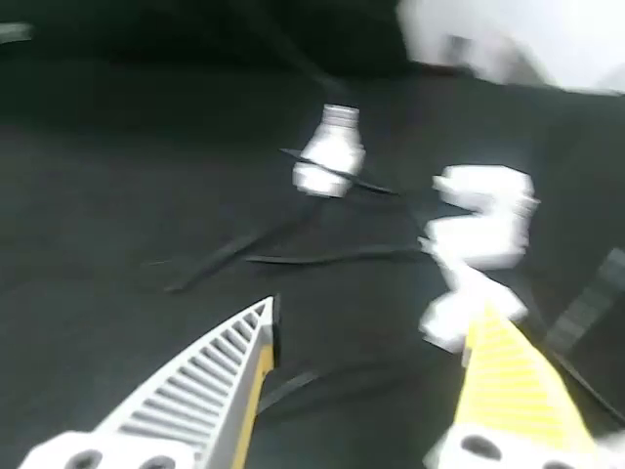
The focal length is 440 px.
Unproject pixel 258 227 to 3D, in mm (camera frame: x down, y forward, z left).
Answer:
(-2, 318, 31)

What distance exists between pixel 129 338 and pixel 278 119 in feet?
0.740

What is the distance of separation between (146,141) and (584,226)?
1.161 ft

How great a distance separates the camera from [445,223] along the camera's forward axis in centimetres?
31.5

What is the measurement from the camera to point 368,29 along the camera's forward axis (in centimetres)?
41.8

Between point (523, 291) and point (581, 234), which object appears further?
point (581, 234)

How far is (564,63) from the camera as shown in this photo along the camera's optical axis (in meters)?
1.029

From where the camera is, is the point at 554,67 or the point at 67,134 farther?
the point at 554,67

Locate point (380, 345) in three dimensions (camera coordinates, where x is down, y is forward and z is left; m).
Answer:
(0.070, 0.270, -0.048)

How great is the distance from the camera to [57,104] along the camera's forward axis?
38.2cm

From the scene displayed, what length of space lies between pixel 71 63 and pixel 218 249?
263 millimetres

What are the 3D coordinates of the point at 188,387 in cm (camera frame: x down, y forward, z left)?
(3.3, 9.2, 2.3)

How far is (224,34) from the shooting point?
41.0cm

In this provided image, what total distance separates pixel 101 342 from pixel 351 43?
0.338 metres

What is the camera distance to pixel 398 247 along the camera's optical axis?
0.318 meters

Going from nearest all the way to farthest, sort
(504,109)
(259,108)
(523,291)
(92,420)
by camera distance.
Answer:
1. (92,420)
2. (523,291)
3. (259,108)
4. (504,109)

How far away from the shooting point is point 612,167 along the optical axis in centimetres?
39.5

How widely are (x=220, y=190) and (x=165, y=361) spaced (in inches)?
5.32

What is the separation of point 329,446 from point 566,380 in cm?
15.0

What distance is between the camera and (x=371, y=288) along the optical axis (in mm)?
295

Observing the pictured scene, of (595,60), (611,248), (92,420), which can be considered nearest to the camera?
(92,420)

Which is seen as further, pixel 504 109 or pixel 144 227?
pixel 504 109

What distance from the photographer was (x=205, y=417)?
0.085m
